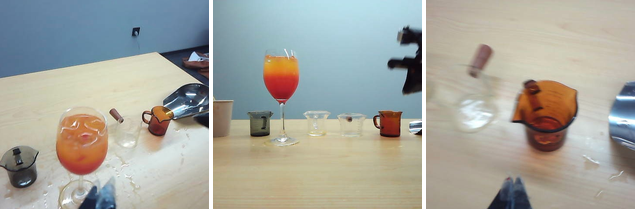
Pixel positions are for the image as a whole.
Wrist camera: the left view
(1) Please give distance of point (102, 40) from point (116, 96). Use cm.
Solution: ~157 centimetres
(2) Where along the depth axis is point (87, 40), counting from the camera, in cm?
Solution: ~207 centimetres
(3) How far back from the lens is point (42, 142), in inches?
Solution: ~21 inches
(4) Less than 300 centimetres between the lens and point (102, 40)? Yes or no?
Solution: Yes
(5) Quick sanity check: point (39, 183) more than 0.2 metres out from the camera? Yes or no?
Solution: Yes
